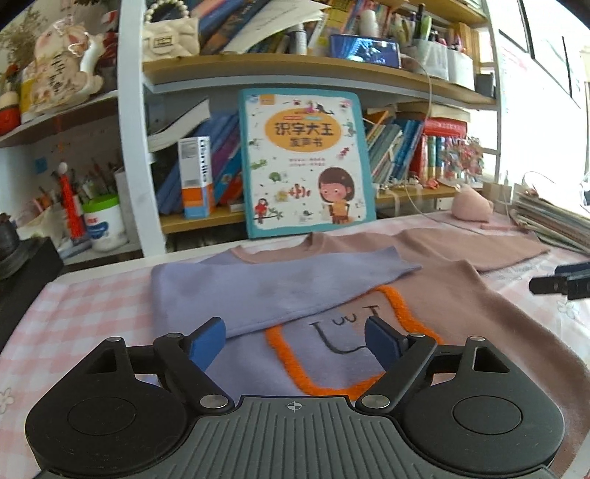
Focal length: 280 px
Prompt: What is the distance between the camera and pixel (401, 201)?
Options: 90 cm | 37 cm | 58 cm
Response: 58 cm

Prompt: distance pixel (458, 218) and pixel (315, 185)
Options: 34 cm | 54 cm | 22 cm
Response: 34 cm

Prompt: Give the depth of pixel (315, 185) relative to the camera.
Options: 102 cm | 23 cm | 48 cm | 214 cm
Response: 48 cm

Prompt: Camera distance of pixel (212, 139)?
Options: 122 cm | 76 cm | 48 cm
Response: 48 cm

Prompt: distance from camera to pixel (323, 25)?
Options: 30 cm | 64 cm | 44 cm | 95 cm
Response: 44 cm

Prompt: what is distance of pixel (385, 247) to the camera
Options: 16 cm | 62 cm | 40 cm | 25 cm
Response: 40 cm

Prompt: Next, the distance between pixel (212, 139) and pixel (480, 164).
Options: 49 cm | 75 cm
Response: 75 cm

